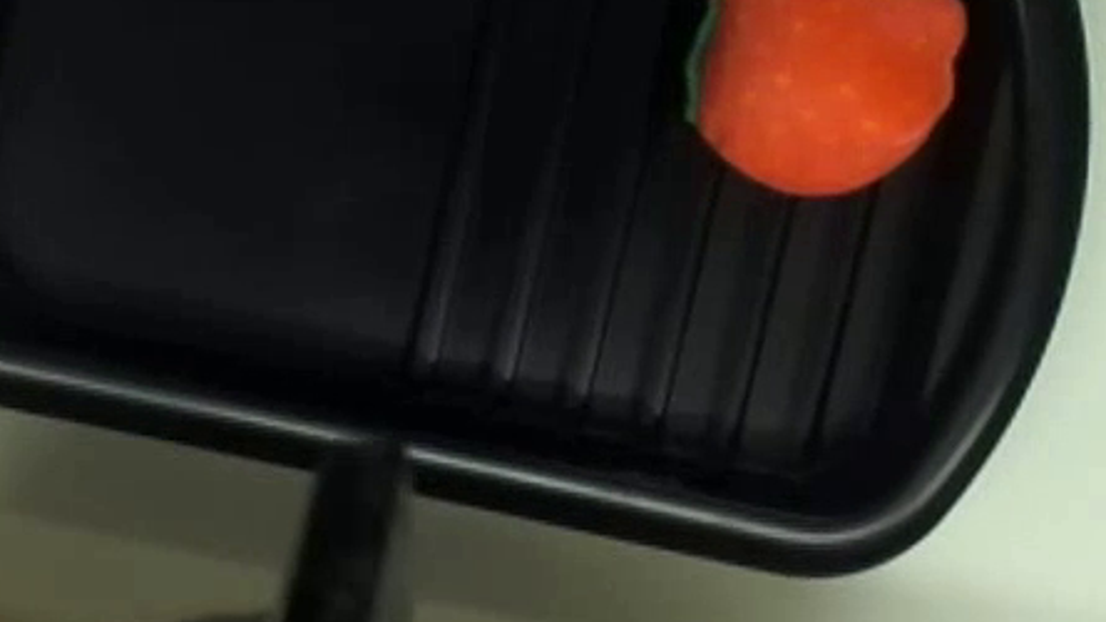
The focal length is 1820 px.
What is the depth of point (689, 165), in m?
0.408
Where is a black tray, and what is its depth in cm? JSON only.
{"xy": [1062, 90], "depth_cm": 38.0}
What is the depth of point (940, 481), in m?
0.387
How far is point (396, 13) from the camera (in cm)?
40.3
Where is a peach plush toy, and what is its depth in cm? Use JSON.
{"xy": [831, 70], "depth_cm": 35.2}
